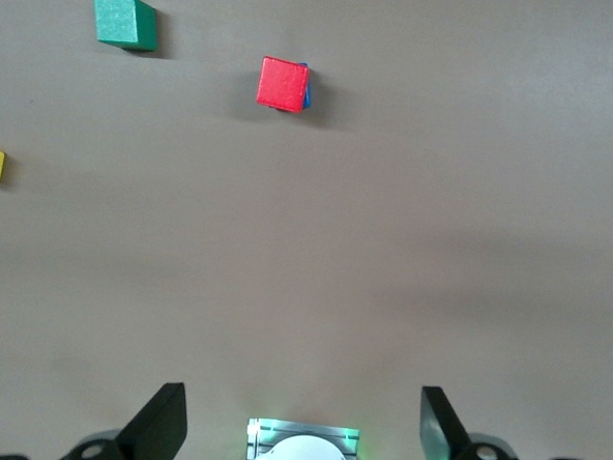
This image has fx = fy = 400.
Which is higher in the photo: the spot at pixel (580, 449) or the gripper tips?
the gripper tips
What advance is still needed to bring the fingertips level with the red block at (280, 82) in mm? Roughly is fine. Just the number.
302
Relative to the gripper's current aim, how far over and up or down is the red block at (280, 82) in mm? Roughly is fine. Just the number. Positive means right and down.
(-46, -211)
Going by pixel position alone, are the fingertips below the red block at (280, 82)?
yes
